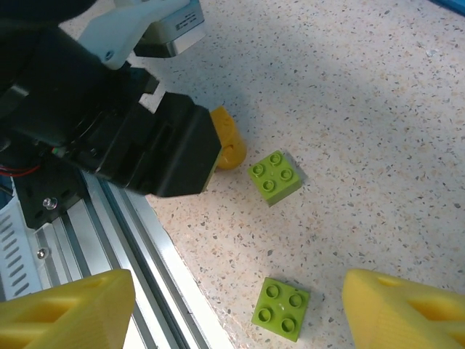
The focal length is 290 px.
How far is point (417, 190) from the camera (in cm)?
20.9
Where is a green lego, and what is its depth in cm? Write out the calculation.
Pixel: (281, 305)
Edge pixels: (258, 301), (303, 317)
Apparent size = √((303 − 258)² + (317 − 301)²) = 48 px
True size ≈ 3.1 cm
Depth = focal length × true size / apparent size = 290 × 3.1 / 48 = 18.7 cm
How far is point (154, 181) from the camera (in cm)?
16.0
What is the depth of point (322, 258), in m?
0.211
